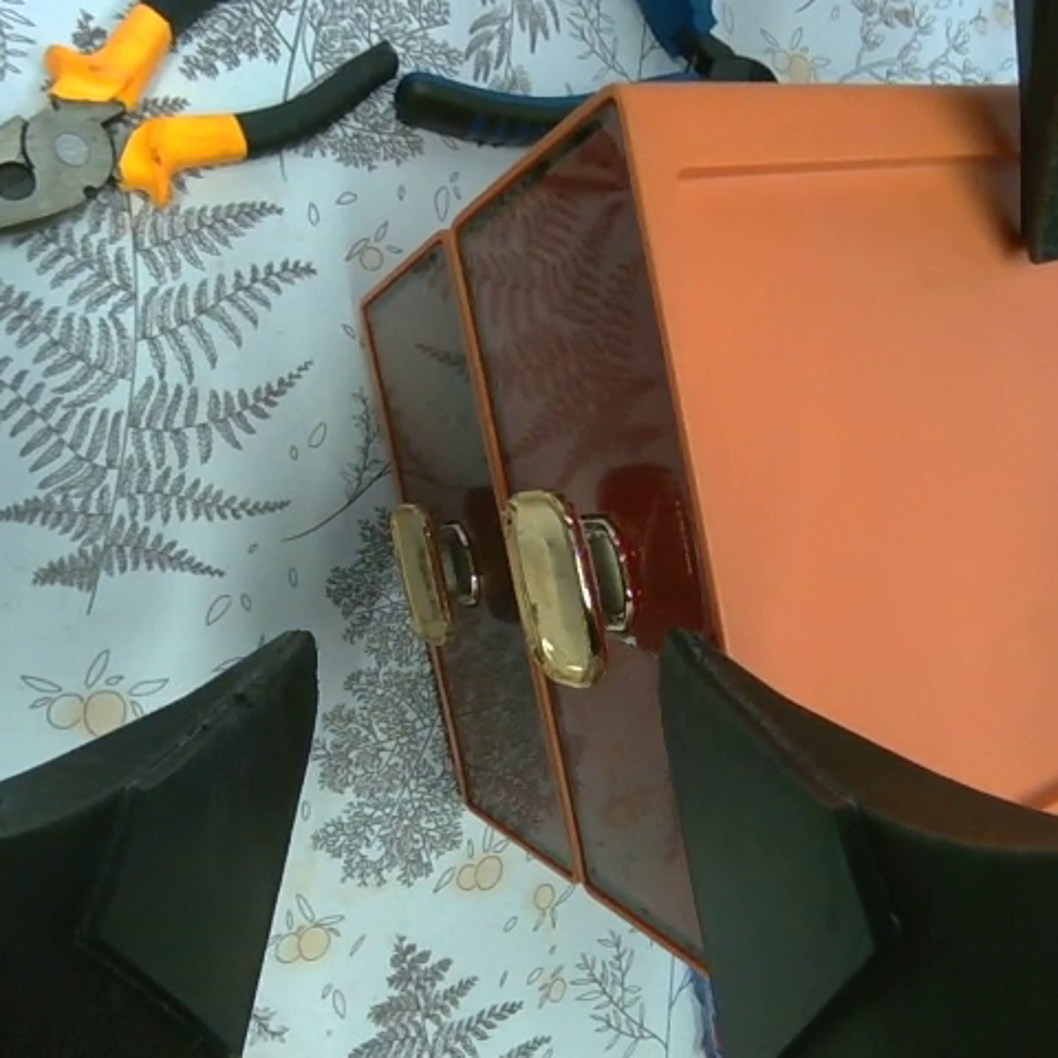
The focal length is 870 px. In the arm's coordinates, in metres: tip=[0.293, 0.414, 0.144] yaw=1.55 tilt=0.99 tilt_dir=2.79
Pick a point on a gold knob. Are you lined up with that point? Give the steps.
Gold knob: pixel (574, 596)
Going straight down, the gripper lands at: (307, 618)
Gap right in the image ≈ 0.021 m
Gap up in the image ≈ 0.009 m
Image right, in the arm's axes = (cos(yaw), sin(yaw)) = (cos(1.55), sin(1.55)) = (0.021, 1.000)
Image up, in the arm's axes = (-sin(yaw), cos(yaw)) = (-1.000, 0.021)
Move = gap right × image right + gap up × image up = 0.021 × (0.021, 1.000) + 0.009 × (-1.000, 0.021) = (-0.009, 0.021) m
Target = tip + move = (0.293, 0.414) + (-0.009, 0.021) = (0.284, 0.435) m
Length of the move = √((-0.009)² + 0.021²) = 0.023 m
Lined up (within 0.02 m)? 0.023 ≥ 0.02, so no
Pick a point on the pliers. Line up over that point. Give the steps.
Pliers: pixel (45, 164)
Going straight down, the gripper lands at: (307, 618)
Gap right in the image ≈ -0.073 m
Gap up in the image ≈ 0.118 m
Image right, in the arm's axes = (cos(yaw), sin(yaw)) = (cos(1.55), sin(1.55)) = (0.021, 1.000)
Image up, in the arm's axes = (-sin(yaw), cos(yaw)) = (-1.000, 0.021)
Move = gap right × image right + gap up × image up = -0.073 × (0.021, 1.000) + 0.118 × (-1.000, 0.021) = (-0.120, -0.071) m
Target = tip + move = (0.293, 0.414) + (-0.120, -0.071) = (0.173, 0.343) m
Length of the move = √((-0.120)² + (-0.071)²) = 0.139 m
Lined up before the move (within 0.02 m)? 0.139 ≥ 0.02, so no
